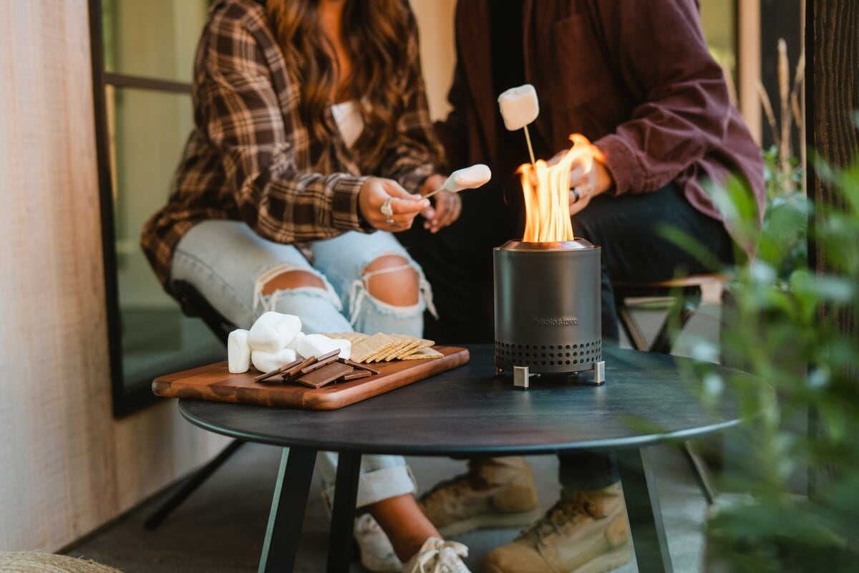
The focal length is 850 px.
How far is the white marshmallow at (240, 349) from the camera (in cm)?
112.4
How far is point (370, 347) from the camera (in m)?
1.200
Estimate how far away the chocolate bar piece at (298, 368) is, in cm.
103.0
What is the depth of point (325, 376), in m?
1.025
